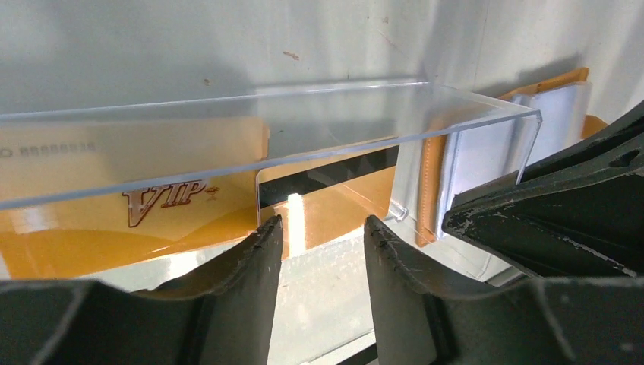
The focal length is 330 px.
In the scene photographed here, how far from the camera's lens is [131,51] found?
0.353 ft

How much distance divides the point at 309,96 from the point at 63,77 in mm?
88

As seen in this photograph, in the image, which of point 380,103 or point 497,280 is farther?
point 497,280

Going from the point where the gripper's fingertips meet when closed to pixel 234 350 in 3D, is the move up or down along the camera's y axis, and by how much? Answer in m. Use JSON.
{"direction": "down", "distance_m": 0.021}

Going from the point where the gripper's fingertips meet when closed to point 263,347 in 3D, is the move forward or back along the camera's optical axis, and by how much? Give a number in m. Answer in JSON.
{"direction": "back", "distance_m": 0.036}

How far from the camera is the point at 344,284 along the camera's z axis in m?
0.223

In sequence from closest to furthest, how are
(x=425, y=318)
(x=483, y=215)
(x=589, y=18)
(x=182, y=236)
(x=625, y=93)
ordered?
(x=425, y=318), (x=182, y=236), (x=483, y=215), (x=589, y=18), (x=625, y=93)

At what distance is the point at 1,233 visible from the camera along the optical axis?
10.1 cm

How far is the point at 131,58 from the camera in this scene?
0.356 feet

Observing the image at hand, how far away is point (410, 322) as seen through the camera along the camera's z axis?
7.1 centimetres

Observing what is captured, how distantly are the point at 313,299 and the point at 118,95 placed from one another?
0.160 m

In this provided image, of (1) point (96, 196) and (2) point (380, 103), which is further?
(2) point (380, 103)

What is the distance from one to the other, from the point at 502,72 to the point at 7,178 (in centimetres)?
24.7

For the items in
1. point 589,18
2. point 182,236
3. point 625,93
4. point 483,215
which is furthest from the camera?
point 625,93

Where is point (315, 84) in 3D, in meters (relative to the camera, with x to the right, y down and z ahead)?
(-0.004, -0.044, 0.146)

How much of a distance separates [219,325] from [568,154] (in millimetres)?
163

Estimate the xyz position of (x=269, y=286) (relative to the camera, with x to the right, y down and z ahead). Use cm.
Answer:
(-2.1, 3.9, 12.2)

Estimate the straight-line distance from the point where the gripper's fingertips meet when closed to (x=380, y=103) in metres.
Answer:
0.070

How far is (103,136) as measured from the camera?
0.112 m

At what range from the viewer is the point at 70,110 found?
0.106 meters

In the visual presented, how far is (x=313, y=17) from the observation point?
133 millimetres

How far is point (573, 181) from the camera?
5.08 inches

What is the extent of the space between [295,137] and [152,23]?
71 mm

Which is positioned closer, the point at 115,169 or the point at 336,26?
the point at 115,169

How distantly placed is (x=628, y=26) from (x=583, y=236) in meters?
0.236

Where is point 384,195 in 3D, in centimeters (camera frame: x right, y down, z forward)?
(3.2, 0.6, 17.4)

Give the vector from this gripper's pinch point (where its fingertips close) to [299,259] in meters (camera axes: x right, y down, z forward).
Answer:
(-0.013, 0.026, 0.041)
